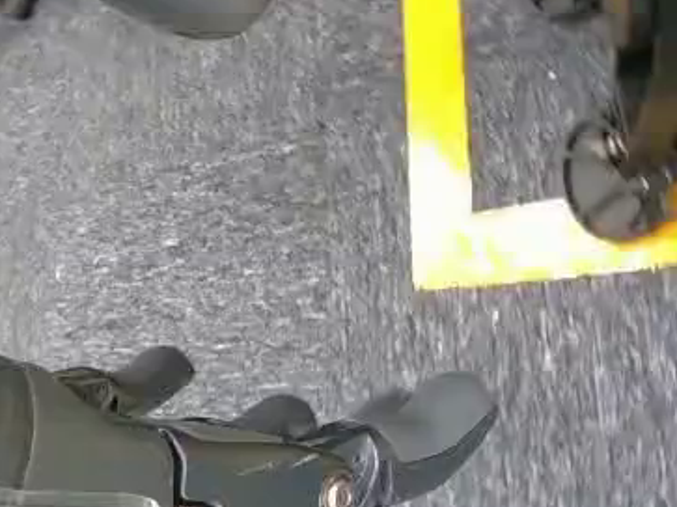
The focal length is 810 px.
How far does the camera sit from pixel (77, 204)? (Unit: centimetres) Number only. 92.5
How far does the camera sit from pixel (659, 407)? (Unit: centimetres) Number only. 54.1
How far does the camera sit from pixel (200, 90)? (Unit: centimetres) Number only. 83.0
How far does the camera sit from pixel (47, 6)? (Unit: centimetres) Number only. 102.2
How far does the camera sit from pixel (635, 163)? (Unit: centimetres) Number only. 49.7
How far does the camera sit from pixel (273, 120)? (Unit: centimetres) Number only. 76.6
